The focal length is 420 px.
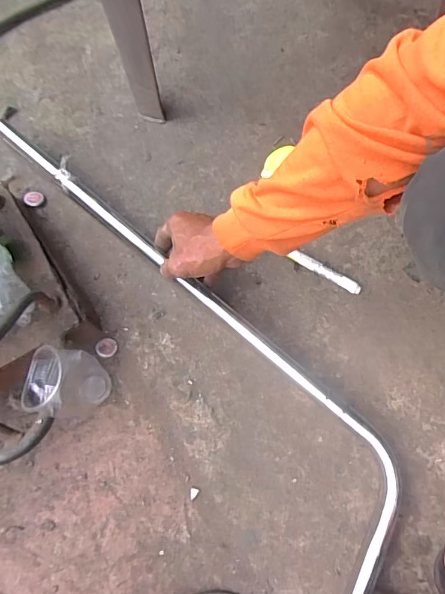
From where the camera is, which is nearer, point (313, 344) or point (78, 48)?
point (313, 344)

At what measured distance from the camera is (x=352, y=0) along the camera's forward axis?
70.1cm

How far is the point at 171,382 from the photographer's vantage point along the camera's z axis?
530 mm

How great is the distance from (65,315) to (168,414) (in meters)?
0.166

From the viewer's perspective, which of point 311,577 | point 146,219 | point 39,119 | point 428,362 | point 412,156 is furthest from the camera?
point 39,119

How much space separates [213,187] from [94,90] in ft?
0.858

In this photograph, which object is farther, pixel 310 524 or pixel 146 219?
pixel 146 219

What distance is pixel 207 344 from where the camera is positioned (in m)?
0.540

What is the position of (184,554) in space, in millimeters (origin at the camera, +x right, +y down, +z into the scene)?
(-41, 286, 466)

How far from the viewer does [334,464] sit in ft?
1.553

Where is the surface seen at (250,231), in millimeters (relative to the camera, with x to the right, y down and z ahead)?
(28, -61, 405)

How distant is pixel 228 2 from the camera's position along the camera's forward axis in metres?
0.732

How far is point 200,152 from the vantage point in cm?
64.0

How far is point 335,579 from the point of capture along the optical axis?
1.410 ft

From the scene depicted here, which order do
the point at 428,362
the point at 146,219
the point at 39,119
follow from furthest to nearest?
the point at 39,119, the point at 146,219, the point at 428,362

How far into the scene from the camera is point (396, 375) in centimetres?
49.9

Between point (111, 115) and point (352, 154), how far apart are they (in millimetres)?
487

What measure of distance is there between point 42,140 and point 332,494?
0.634 metres

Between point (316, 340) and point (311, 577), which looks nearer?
point (311, 577)

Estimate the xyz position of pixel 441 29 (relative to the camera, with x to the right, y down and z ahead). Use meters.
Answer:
(0.137, -0.166, 0.258)

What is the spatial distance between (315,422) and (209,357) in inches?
6.03

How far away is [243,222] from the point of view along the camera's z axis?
40.4cm

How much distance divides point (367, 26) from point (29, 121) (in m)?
0.551
